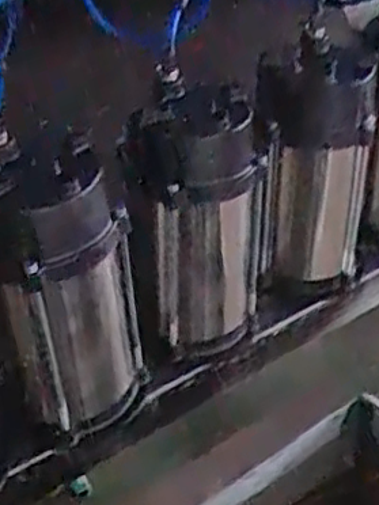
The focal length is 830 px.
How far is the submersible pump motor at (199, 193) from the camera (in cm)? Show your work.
Opposite edges: (172, 60), (219, 353)
Physical size ≈ 28.5 cm
Size in pixels = √((219 − 172)² + (353 − 60)²) = 297 px
Depth = focal length × physical size ÷ size in pixels = 830 × 28.5 ÷ 297 = 79.6 cm
